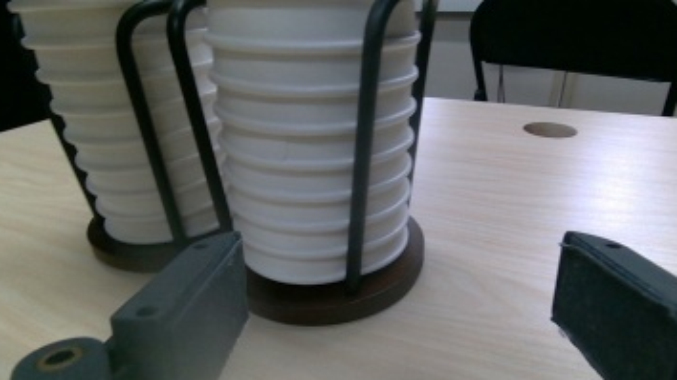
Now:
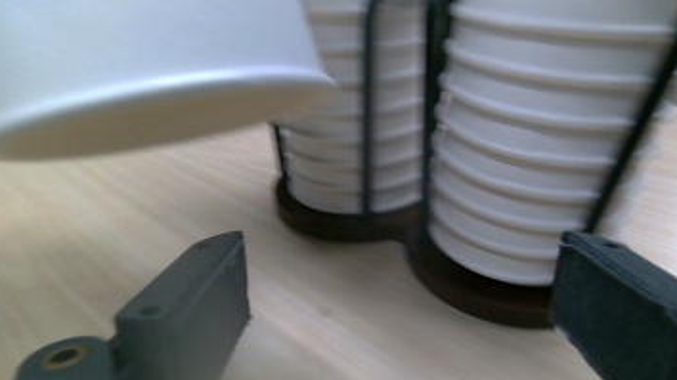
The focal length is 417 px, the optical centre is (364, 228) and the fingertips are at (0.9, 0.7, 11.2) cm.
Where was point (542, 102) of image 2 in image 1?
[285, 114]
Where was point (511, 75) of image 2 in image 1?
[250, 94]
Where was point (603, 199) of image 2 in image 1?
[361, 194]
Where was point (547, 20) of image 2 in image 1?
[272, 41]
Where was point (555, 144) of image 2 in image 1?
[308, 151]
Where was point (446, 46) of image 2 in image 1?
[200, 73]
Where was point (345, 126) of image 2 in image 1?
[137, 157]
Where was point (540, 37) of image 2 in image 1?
[269, 56]
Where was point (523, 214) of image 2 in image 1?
[302, 219]
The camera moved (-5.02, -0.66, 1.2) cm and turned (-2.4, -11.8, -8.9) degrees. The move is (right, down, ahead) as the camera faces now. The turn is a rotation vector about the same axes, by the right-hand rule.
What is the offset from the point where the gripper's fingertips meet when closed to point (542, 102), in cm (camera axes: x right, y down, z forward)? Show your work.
Match in image 1: (285, 114)
Lens distortion: small
Without the rotation = (285, 114) rotated by (2.4, 11.8, 8.9) degrees = (391, 92)
Shift in x = 391 - 542 = -151 px
Pixels from centre = 391 - 364 = 27 px
Depth = (focal length · move right - pixels from centre · move ahead) / shift = (417 · (-5.02) - 27 · 1.2) / (-151) = (-2093.34 - 32.4) / (-151) = -2125.74 / (-151) = 14.1 cm
Right of the camera = (x - centre x) · depth / focal length = (542 - 364) · 14.1 / 417 = 6.0 cm
Down from the camera = (y - centre y) · depth / focal length = (102 - 228) · 14.1 / 417 = -4.3 cm
Offset = (right, down, depth) - fingertips = (6.0, -4.3, 14.1) - (0.9, 0.7, 11.2) = (5.1, -5.0, 2.9) cm
Would closing now pinch that exact spot? no
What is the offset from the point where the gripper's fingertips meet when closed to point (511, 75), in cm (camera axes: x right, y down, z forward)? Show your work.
Match in image 1: (250, 94)
Lens distortion: small
Without the rotation = (250, 94) rotated by (2.4, 11.8, 8.9) degrees = (360, 69)
Shift in x = 360 - 511 = -151 px
Pixels from centre = 360 - 364 = -4 px
Depth = (focal length · move right - pixels from centre · move ahead) / shift = (417 · (-5.02) - (-4) · 1.2) / (-151) = (-2093.34 - (-4.8)) / (-151) = -2088.54 / (-151) = 13.8 cm
Right of the camera = (x - centre x) · depth / focal length = (511 - 364) · 13.8 / 417 = 4.9 cm
Down from the camera = (y - centre y) · depth / focal length = (75 - 228) · 13.8 / 417 = -5.1 cm
Offset = (right, down, depth) - fingertips = (4.9, -5.1, 13.8) - (0.9, 0.7, 11.2) = (4.0, -5.8, 2.6) cm
Would closing now pinch that exact spot? no
